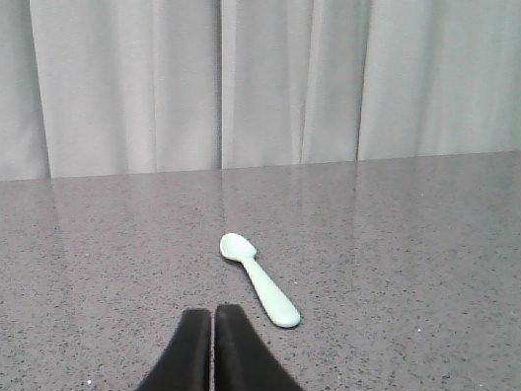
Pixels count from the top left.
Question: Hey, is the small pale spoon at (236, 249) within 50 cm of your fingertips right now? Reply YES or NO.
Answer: YES.

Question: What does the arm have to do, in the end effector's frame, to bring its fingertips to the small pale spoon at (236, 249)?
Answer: Right: 3.2 cm, then down: 13.0 cm, then forward: 32.4 cm.

